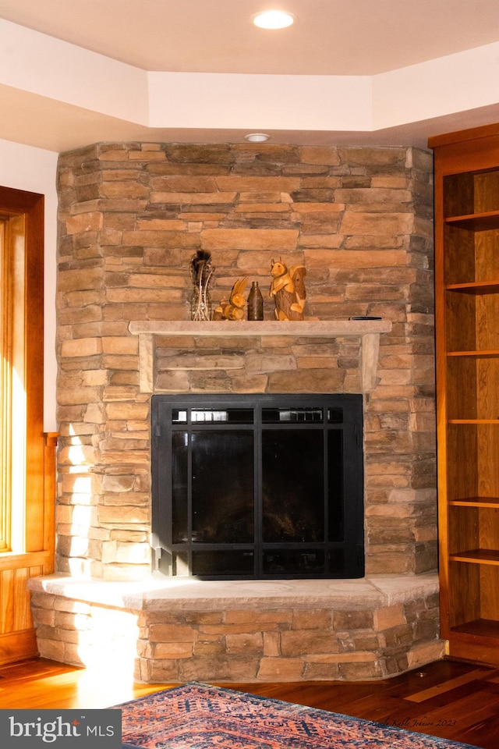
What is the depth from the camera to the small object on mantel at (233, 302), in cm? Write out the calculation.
Opposite edges: (238, 279), (238, 320)
Real size parallel to the image plane: about 20.9 cm
Size in the image = 320 - 279 = 41 px
Focal length: about 830 px
Depth = focal length * real size / size in the image = 830 * 20.9 / 41 = 423.1 cm
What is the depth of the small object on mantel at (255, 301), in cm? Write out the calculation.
Opposite edges: (255, 281), (255, 321)
Real size parallel to the image plane: about 20.0 cm
Size in the image = 321 - 281 = 40 px
Depth = focal length * real size / size in the image = 830 * 20.0 / 40 = 415.0 cm
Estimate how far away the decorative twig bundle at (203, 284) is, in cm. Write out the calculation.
Opposite edges: (202, 249), (202, 321)
Real size parallel to the image plane: about 36.2 cm
Size in the image = 321 - 249 = 72 px
Depth = focal length * real size / size in the image = 830 * 36.2 / 72 = 417.3 cm
